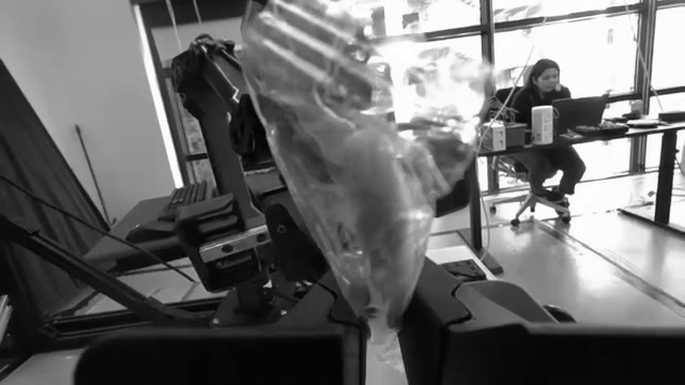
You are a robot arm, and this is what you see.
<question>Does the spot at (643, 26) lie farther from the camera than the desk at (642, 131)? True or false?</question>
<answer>True.</answer>
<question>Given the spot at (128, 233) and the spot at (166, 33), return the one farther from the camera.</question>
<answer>The spot at (166, 33).</answer>
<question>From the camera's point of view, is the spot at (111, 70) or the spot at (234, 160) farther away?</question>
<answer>The spot at (111, 70).</answer>
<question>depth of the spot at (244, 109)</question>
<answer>Around 0.31m.</answer>
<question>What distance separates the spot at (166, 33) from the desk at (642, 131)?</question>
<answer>Around 3.66m.</answer>
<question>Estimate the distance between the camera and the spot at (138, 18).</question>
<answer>Around 2.98m.</answer>
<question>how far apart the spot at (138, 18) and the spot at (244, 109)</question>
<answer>Around 3.50m.</answer>
